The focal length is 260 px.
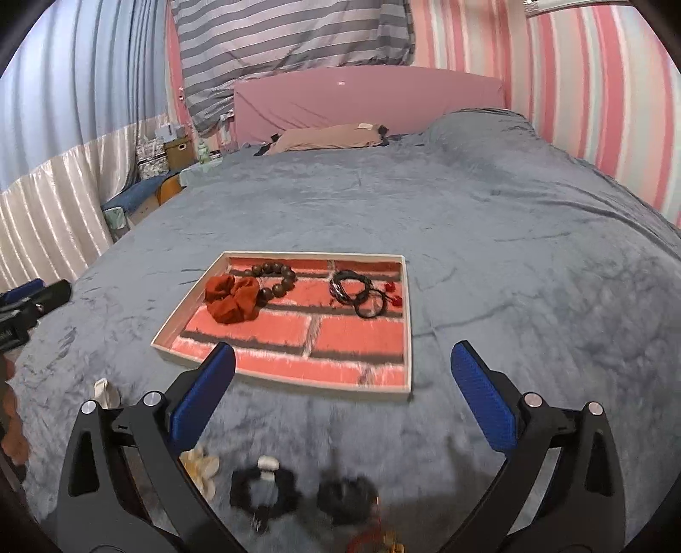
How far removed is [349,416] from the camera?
24.3 cm

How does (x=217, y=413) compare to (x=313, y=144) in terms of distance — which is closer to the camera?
(x=217, y=413)

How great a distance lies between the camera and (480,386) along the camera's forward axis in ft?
0.261

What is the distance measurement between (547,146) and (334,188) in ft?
3.736

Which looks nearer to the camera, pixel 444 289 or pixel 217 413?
pixel 217 413

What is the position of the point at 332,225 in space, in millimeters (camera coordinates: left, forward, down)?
(18, 590, -102)

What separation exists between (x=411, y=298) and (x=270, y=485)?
0.313 metres

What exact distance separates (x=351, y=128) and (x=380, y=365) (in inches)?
64.34

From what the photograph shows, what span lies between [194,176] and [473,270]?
6.467 feet

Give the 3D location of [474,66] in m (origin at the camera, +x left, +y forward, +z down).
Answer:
(-0.995, 1.316, -1.515)

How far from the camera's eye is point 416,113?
4.902 ft

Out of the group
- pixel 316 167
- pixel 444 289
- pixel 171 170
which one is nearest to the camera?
pixel 444 289

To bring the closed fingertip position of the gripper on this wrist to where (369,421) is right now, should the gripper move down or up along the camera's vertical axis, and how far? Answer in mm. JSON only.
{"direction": "down", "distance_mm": 118}

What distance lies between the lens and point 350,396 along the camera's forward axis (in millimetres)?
249

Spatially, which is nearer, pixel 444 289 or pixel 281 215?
pixel 444 289

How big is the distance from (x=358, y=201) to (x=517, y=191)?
0.450 m

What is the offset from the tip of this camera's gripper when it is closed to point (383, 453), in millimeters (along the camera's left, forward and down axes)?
(-40, 78, 139)

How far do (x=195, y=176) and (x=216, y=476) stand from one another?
2.011 metres

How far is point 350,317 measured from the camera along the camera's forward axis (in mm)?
361

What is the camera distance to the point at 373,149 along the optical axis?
4.224ft

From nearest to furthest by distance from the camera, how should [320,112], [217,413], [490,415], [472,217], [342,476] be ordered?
[490,415] < [342,476] < [217,413] < [472,217] < [320,112]

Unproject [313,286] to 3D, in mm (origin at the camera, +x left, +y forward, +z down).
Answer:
(43, 421, 26)

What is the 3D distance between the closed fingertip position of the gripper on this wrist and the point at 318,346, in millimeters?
205

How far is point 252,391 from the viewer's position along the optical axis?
10.55 inches

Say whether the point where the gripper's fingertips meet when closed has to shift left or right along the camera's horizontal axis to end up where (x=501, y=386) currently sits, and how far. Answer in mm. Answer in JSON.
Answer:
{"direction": "right", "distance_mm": 54}

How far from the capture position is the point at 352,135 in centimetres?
149.5

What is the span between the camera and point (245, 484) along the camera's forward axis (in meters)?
0.174
